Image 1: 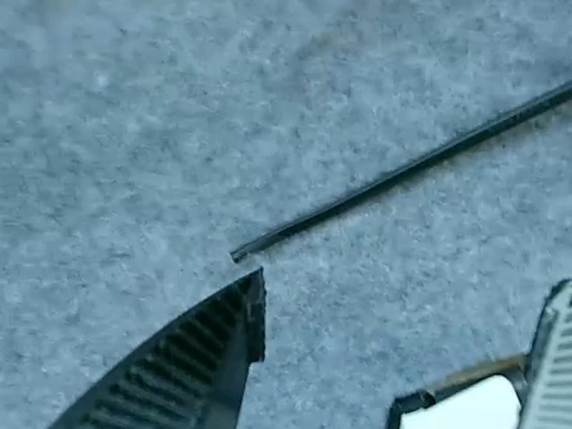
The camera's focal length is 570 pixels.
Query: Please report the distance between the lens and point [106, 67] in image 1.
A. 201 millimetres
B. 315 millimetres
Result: A
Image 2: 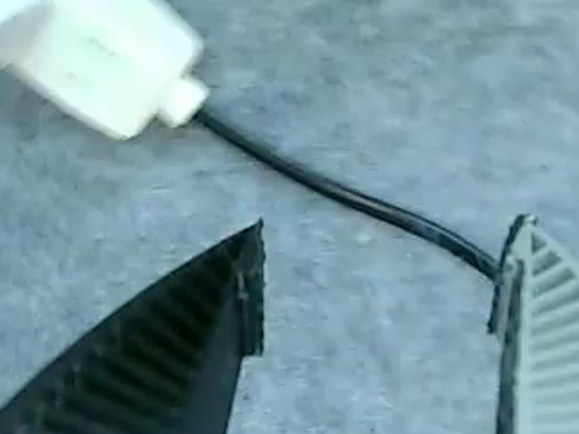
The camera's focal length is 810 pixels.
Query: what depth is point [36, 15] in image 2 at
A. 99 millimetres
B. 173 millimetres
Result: B
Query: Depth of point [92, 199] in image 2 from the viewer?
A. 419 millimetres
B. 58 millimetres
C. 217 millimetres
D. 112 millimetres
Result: C
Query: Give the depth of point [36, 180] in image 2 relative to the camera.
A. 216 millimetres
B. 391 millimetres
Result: A
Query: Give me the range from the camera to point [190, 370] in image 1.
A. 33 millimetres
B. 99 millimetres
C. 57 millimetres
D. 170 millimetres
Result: B
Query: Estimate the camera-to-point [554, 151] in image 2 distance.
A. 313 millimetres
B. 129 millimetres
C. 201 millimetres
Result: C
